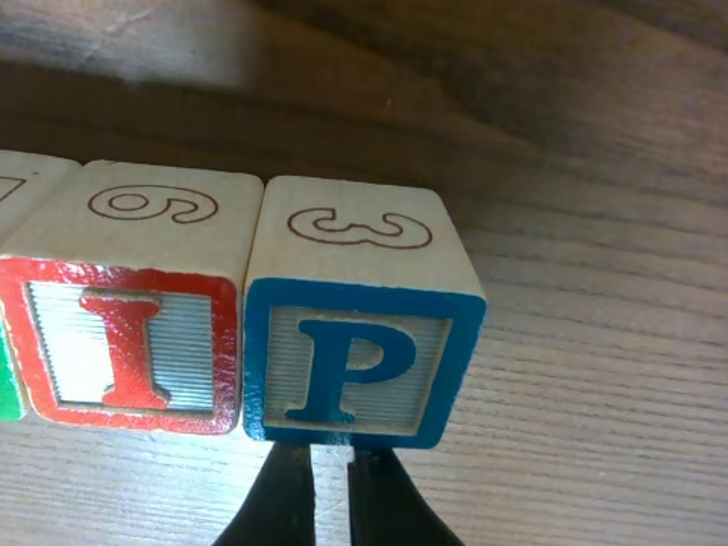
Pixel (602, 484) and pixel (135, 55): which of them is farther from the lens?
pixel (602, 484)
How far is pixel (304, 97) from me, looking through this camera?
roughly 0.074 metres
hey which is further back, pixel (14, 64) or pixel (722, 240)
pixel (722, 240)
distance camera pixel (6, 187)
roughly 0.063 metres
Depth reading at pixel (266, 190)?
roughly 0.076 metres
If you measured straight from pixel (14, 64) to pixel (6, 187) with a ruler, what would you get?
roughly 0.020 metres
